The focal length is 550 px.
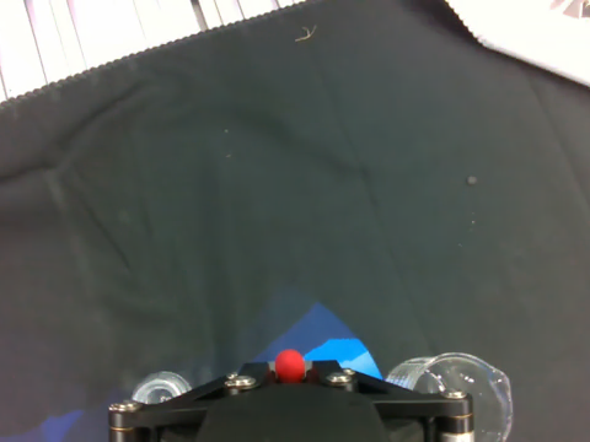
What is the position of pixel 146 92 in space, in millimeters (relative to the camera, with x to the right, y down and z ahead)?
(-146, -127, 552)

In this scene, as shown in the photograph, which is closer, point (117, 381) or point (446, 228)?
point (117, 381)

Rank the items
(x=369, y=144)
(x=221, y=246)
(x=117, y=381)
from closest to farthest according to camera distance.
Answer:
(x=117, y=381) → (x=221, y=246) → (x=369, y=144)

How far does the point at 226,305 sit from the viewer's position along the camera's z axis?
0.509 meters

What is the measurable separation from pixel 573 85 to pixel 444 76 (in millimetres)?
144

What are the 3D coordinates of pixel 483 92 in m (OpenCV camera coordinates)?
(0.200, -0.136, 0.592)

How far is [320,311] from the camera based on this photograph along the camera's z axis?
0.518 m

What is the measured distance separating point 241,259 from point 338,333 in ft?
0.373

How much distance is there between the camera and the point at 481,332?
20.83 inches

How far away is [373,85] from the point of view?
0.580m

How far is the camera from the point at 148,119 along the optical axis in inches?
21.44

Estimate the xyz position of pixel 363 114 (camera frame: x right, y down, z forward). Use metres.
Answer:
(0.070, -0.109, 0.571)

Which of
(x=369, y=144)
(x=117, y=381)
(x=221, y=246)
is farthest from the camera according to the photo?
(x=369, y=144)

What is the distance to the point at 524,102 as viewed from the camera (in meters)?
0.594

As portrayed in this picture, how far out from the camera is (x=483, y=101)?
1.934ft

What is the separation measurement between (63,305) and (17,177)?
12.7 centimetres

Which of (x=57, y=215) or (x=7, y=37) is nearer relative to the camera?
(x=57, y=215)

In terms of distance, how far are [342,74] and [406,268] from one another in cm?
21.1

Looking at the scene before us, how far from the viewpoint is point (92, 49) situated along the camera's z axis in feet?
1.827

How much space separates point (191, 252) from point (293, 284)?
100 mm

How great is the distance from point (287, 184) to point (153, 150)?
0.133 m

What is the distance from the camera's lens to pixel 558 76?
1.986ft

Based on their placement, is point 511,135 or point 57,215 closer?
point 57,215
